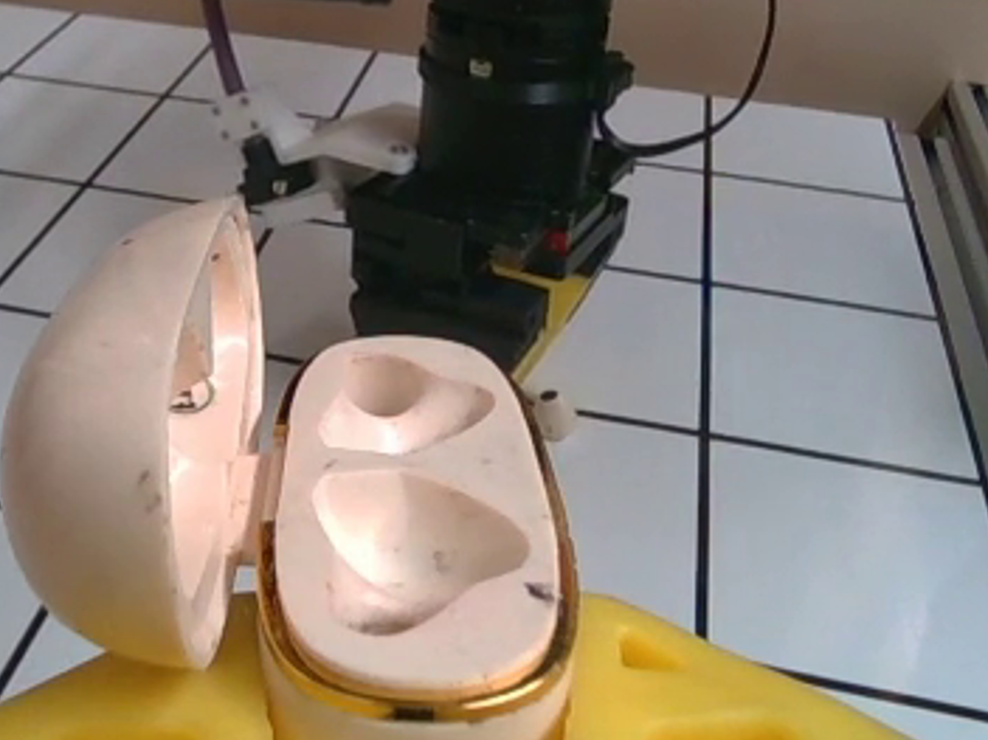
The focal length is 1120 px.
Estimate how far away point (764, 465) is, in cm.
40.5
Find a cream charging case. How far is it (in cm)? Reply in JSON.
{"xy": [401, 530], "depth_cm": 8.1}
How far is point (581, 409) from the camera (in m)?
0.43
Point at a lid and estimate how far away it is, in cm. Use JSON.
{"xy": [125, 468], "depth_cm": 7.1}
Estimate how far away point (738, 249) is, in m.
0.52
